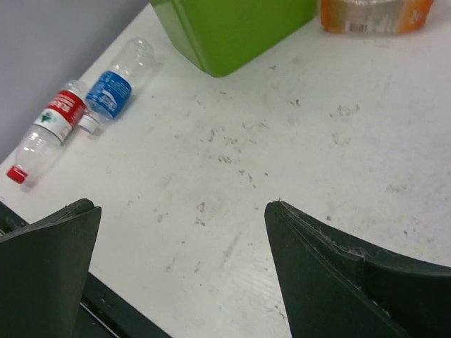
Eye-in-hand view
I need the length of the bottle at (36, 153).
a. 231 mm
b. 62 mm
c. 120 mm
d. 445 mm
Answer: a
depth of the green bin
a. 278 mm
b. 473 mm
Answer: b
